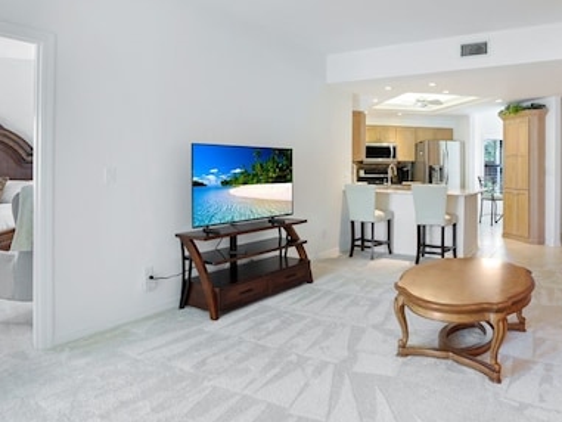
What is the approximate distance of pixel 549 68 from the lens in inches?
152

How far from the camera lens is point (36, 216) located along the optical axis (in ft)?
9.56

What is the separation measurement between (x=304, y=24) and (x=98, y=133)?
2176mm

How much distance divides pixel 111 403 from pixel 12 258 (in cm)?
159

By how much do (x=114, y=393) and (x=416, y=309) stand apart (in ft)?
5.52

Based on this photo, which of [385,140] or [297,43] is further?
[385,140]

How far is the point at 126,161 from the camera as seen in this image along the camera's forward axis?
130 inches

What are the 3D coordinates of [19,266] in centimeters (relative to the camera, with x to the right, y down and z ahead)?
(-182, 37, 330)

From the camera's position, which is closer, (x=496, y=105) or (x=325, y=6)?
(x=325, y=6)

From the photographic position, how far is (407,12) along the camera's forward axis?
3.48m

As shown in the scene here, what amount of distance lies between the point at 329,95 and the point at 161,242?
3.00 m

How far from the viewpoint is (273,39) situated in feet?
14.4

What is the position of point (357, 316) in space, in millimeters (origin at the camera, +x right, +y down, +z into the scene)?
(627, 826, 3304)

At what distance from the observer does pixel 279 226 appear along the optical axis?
13.2ft

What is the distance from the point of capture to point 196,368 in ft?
8.62

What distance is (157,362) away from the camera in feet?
8.98

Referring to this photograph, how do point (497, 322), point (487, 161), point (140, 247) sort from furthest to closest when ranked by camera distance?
point (487, 161)
point (140, 247)
point (497, 322)

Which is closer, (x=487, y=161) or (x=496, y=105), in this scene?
(x=496, y=105)

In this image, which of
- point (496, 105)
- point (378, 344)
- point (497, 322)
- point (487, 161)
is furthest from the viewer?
point (487, 161)

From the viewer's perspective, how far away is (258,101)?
4.33 m

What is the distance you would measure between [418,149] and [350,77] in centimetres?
477

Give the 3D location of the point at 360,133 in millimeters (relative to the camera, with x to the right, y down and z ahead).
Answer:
(1260, -1215, 6222)

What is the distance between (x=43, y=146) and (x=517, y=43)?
163 inches
